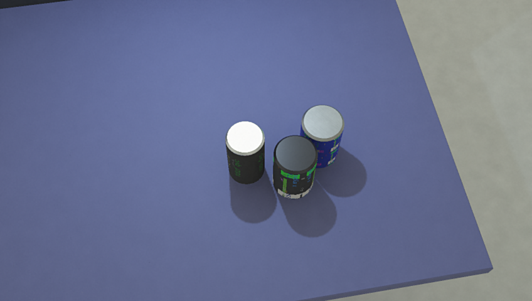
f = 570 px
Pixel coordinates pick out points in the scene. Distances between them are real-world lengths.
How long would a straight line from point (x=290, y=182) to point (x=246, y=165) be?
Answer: 0.079m
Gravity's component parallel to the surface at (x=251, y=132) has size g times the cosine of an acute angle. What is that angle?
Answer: 90°
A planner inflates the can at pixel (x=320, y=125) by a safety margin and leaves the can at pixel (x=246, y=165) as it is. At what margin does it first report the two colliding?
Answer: 0.068m
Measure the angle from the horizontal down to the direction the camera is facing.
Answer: 62°
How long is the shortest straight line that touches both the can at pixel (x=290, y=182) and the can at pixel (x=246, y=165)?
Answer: 0.018m
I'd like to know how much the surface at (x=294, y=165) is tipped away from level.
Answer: 0°
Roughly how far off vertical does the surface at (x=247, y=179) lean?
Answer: 0°
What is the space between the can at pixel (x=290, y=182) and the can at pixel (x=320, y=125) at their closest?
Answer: 0.004m
